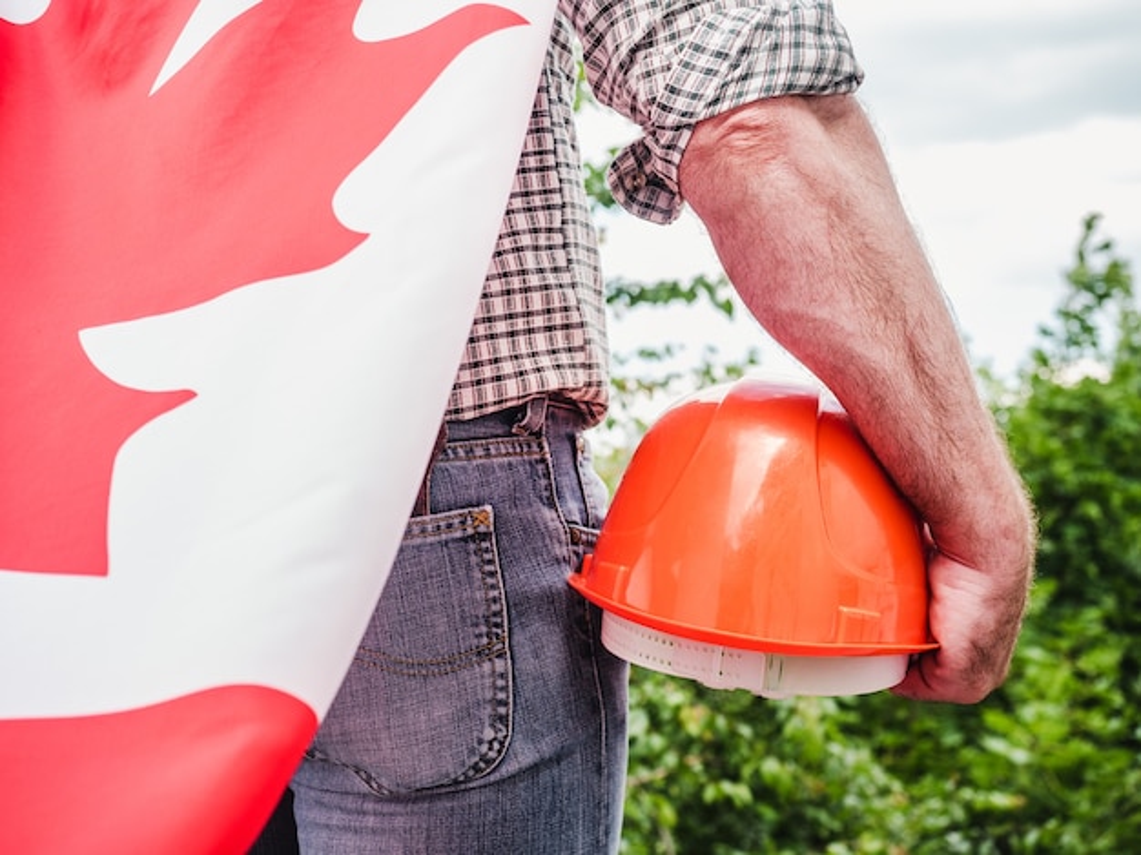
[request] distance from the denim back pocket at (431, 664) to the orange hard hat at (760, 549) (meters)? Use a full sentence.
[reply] Going straight from the denim back pocket at (431, 664) to the orange hard hat at (760, 549) covers 0.201 metres.
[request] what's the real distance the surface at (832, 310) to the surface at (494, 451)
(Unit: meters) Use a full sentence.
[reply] Taking depth into account, the surface at (832, 310) and the surface at (494, 451) are 0.213 metres apart.
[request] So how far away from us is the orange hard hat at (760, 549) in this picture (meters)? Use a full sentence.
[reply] The depth at the orange hard hat at (760, 549) is 1.006 metres.
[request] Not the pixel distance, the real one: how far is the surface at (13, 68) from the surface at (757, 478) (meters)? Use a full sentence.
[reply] Measured point to point, the surface at (13, 68) and the surface at (757, 478) are 0.472 metres apart.
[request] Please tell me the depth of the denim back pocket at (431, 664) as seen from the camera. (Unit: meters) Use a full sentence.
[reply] In camera coordinates, the denim back pocket at (431, 664) has a depth of 1.019 metres.
